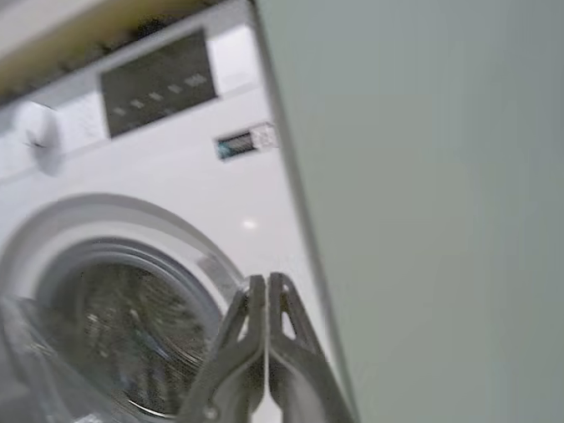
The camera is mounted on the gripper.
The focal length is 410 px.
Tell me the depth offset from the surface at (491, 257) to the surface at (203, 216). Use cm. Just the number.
6.6
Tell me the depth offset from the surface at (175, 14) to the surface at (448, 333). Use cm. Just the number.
-8.5
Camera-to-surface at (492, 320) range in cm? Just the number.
40.6
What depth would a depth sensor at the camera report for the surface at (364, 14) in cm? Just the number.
38.7
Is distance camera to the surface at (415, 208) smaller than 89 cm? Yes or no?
Yes
